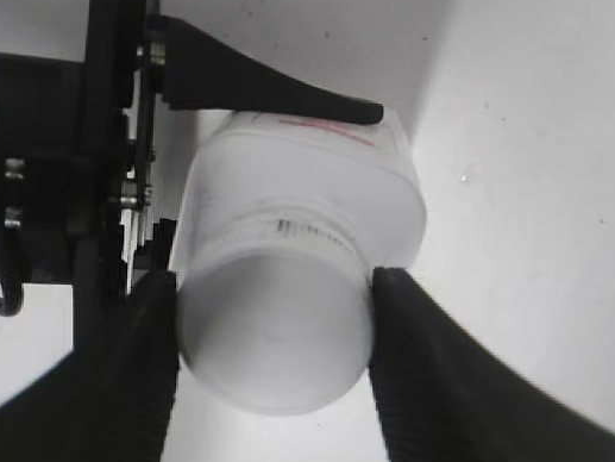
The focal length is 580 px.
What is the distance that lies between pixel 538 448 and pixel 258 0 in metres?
0.186

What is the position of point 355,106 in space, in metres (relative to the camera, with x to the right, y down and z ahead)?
(0.014, -0.037, 0.170)

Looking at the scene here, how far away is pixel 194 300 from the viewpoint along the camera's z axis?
11.1cm

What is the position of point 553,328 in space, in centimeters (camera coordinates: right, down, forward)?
(10.1, 3.9, 24.9)

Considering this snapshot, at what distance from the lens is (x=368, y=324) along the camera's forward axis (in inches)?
4.42

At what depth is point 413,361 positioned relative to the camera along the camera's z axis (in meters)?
0.092

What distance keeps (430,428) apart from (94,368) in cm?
4.8

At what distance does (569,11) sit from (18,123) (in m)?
0.178

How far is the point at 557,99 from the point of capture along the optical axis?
0.213 metres

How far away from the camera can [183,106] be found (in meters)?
0.155

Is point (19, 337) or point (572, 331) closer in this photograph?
point (572, 331)

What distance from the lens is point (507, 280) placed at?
9.58 inches

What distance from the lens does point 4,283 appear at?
0.519 ft

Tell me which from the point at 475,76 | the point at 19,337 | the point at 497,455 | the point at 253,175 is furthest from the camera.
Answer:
the point at 19,337

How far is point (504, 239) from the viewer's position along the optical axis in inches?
9.31

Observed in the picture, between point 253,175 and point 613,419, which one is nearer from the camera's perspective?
point 253,175

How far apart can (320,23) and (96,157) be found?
0.348 feet

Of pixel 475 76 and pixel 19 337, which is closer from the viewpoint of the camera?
pixel 475 76

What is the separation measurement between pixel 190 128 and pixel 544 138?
135mm

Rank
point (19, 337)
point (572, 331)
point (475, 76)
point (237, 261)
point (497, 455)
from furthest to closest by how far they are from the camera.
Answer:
point (19, 337) → point (572, 331) → point (475, 76) → point (237, 261) → point (497, 455)

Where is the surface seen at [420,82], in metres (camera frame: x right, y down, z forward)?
(0.042, -0.055, 0.216)

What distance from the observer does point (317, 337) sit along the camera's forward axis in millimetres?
112

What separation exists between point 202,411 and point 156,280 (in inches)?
7.81
